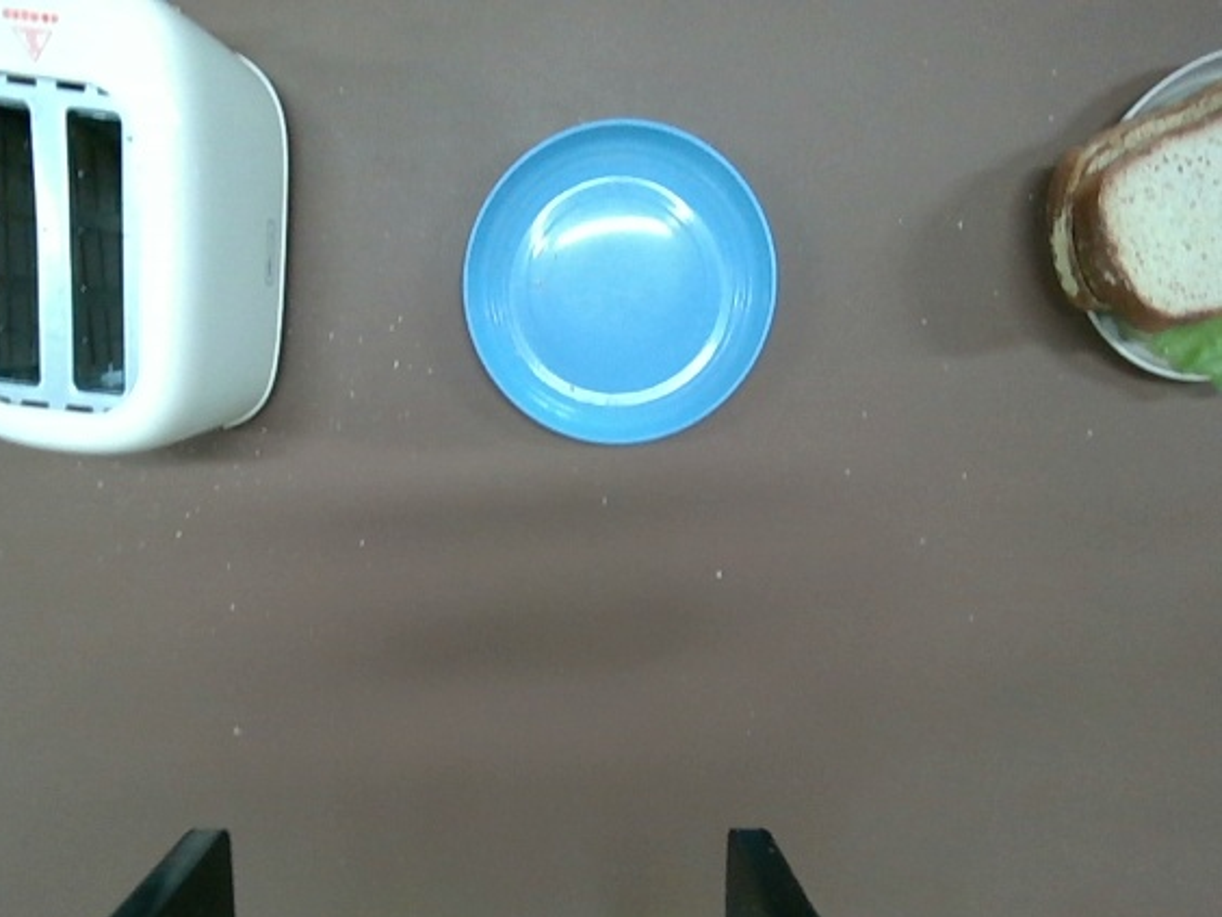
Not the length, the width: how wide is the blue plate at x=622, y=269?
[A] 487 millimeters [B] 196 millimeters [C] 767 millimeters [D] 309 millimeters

B

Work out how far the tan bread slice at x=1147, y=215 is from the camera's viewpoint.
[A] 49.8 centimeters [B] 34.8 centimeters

A

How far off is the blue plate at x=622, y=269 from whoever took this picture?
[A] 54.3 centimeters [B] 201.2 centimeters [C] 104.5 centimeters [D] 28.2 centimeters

A

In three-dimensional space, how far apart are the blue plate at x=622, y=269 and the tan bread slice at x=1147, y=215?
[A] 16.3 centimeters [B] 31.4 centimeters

B

